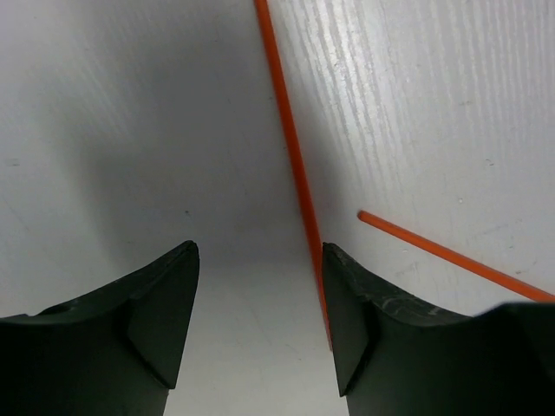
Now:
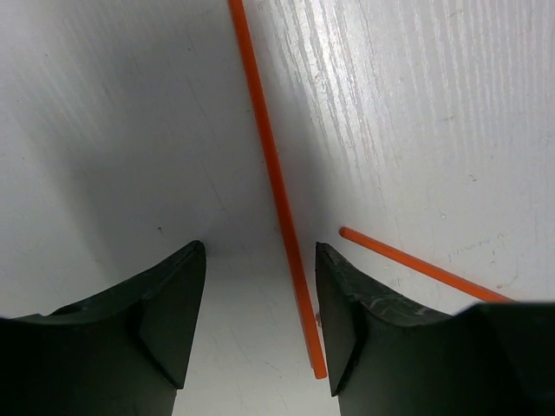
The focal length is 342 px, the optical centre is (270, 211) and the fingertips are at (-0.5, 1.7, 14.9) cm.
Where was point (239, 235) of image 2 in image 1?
[260, 218]
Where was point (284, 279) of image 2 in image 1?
[304, 261]
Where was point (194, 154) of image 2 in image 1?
[219, 141]
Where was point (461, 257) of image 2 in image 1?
[479, 242]
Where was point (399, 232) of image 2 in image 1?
[416, 216]
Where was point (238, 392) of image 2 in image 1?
[259, 374]
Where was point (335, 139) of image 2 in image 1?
[353, 124]
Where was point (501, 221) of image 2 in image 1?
[519, 205]
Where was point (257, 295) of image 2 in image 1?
[278, 277]
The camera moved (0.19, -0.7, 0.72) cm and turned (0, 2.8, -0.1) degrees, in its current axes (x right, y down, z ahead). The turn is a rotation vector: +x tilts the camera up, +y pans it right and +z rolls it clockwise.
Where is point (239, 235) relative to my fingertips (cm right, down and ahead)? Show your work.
Same point in image 1: (260, 218)
Lens distortion: small
Corrected for the turn = (260, 218) rotated by (0, -2.8, 0.1) degrees = (243, 218)
Shift in y = 218 - 235 = -17 px
Pixels from centre = 218 - 211 = 7 px
Depth = (focal length × move down - pixels from centre × move ahead) / shift = (342 × (-0.7) - 7 × 0.72) / (-17) = (-239.4 - 5.04) / (-17) = -244.44 / (-17) = 14.4 cm
Right of the camera = (x - centre x) × depth / focal length = (239 - 270) × 14.4 / 342 = -1.3 cm
Down from the camera = (y - centre y) × depth / focal length = (235 - 211) × 14.4 / 342 = 1.0 cm
Offset = (right, down, depth) - fingertips = (-1.3, 1.0, 14.4) - (-0.5, 1.7, 14.9) = (-0.8, -0.7, -0.5) cm
Between the fingers? yes
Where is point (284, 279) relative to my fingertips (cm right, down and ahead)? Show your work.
Same point in image 1: (304, 261)
Lens distortion: small
Corrected for the turn = (304, 261) rotated by (0, -2.8, 0.1) degrees = (287, 261)
Shift in y = 261 - 279 = -18 px
Pixels from centre = 261 - 211 = 50 px
Depth = (focal length × move down - pixels from centre × move ahead) / shift = (342 × (-0.7) - 50 × 0.72) / (-18) = (-239.4 - 36) / (-18) = -275.4 / (-18) = 15.3 cm
Right of the camera = (x - centre x) × depth / focal length = (284 - 270) × 15.3 / 342 = 0.6 cm
Down from the camera = (y - centre y) × depth / focal length = (279 - 211) × 15.3 / 342 = 3.0 cm
Offset = (right, down, depth) - fingertips = (0.6, 3.0, 15.3) - (-0.5, 1.7, 14.9) = (1.1, 1.3, 0.4) cm
Between the fingers? maybe
